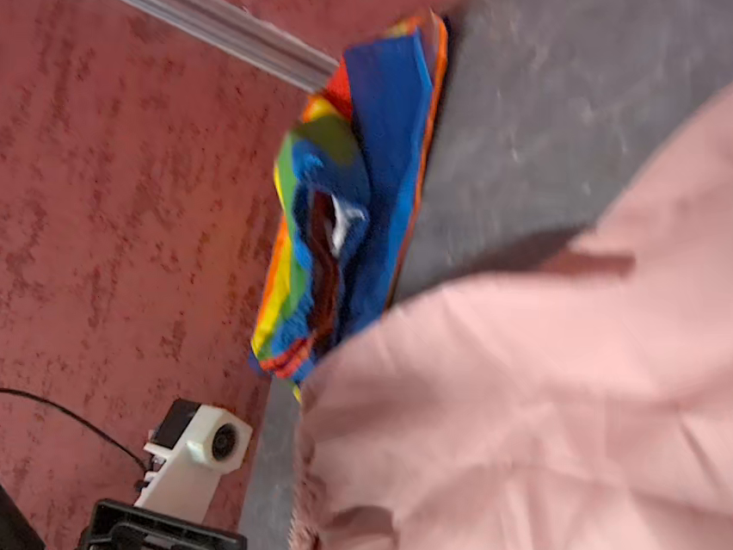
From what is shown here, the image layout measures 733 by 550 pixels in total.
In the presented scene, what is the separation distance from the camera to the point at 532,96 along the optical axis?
1.196ft

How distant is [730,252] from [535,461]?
0.428 feet

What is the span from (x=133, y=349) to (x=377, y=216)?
351 millimetres

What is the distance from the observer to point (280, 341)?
52.1 cm

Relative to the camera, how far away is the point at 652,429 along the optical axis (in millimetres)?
228

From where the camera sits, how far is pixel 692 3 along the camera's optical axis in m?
0.269

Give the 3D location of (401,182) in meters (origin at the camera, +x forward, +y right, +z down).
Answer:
(0.475, 0.031, -0.068)

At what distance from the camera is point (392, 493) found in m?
0.391

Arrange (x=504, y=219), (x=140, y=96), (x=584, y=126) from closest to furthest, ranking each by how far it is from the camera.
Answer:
(x=584, y=126) → (x=504, y=219) → (x=140, y=96)

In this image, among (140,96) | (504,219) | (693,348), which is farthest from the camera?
(140,96)

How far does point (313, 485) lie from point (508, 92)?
0.961 ft

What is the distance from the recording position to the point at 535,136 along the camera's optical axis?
0.352 metres

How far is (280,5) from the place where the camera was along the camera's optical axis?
668mm

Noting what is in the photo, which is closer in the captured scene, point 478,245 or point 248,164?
point 478,245

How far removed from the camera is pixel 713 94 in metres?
0.246

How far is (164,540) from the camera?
0.873ft

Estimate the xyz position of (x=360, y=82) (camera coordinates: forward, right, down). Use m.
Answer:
(0.549, -0.002, -0.162)

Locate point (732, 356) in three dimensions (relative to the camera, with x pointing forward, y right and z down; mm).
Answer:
(206, 139, 29)

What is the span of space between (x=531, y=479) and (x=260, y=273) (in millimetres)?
517

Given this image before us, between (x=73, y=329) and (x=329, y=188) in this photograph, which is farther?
(x=73, y=329)

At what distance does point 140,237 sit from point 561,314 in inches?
21.01

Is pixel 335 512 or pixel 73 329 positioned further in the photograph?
pixel 73 329

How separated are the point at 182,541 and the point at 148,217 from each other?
0.489m
